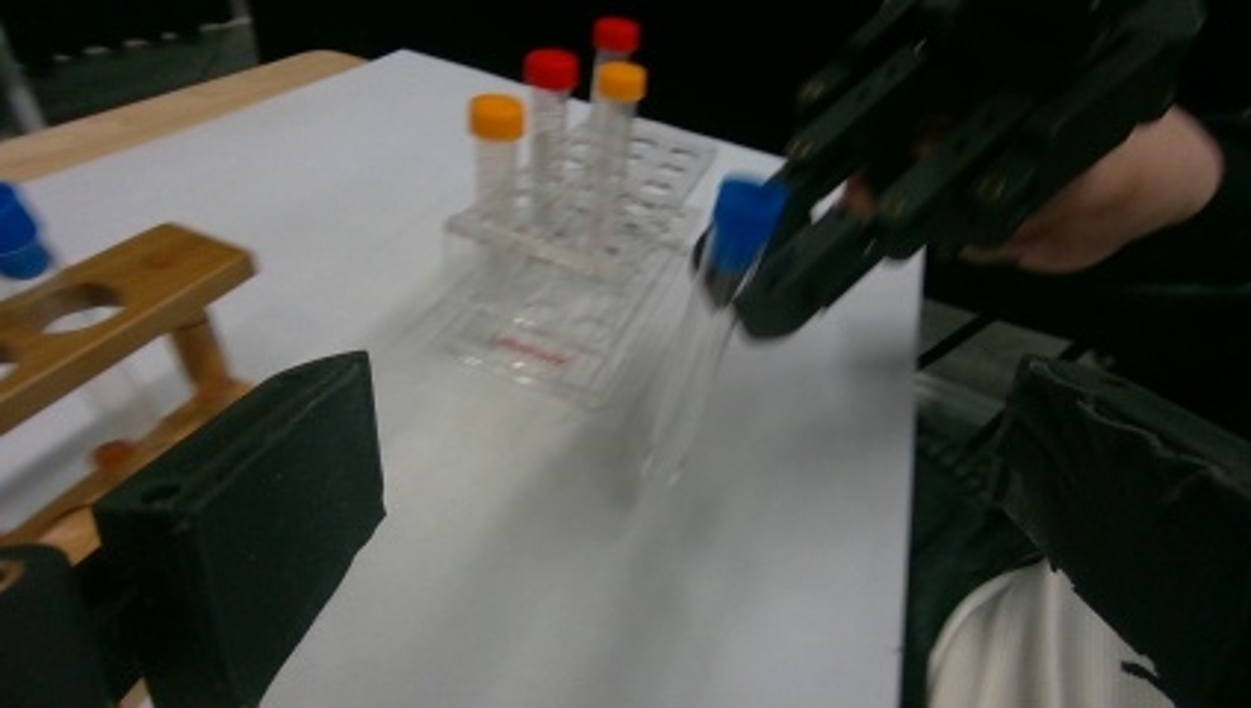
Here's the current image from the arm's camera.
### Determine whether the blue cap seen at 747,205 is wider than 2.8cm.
No.

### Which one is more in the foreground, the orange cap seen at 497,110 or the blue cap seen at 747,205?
The blue cap is nearer the lens.

